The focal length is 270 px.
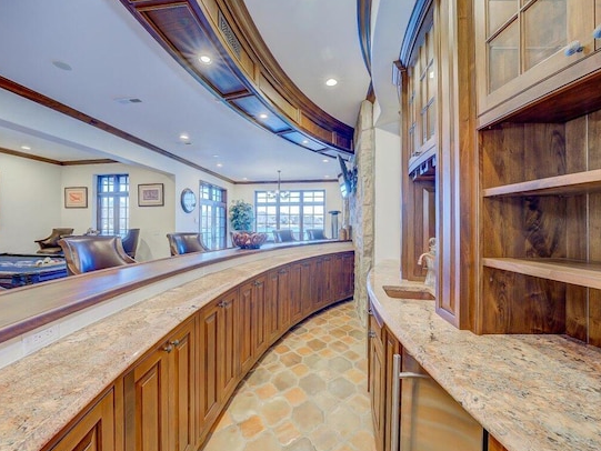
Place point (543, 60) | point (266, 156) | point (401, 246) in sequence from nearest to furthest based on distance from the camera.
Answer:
1. point (543, 60)
2. point (401, 246)
3. point (266, 156)

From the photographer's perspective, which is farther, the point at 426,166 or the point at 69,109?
the point at 69,109

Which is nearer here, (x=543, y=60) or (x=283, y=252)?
(x=543, y=60)

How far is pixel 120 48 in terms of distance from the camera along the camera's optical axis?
7.31 feet

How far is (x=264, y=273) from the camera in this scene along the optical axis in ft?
8.22

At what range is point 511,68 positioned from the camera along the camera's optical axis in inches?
37.1

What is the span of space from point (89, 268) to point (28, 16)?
1.94 meters

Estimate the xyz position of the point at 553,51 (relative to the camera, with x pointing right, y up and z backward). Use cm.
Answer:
(74, 51, -81)

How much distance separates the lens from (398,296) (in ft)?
5.64

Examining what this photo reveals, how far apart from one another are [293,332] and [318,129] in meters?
2.84

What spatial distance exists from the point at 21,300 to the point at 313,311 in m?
3.12

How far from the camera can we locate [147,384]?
994 millimetres

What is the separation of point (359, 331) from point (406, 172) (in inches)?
85.4

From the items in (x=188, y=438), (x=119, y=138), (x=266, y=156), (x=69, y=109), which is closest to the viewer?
(x=188, y=438)

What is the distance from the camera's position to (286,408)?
6.46 ft

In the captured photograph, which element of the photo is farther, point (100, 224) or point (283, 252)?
point (100, 224)

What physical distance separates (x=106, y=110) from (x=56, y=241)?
4101 millimetres

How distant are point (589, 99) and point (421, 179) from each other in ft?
3.54

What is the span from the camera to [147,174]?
20.6ft

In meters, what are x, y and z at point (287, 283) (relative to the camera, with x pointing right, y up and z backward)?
(-0.16, -0.67, -3.05)

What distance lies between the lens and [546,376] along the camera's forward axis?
0.79m

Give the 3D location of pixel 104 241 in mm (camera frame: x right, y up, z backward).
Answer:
(-1879, -153, -2482)

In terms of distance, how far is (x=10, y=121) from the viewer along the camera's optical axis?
2945mm
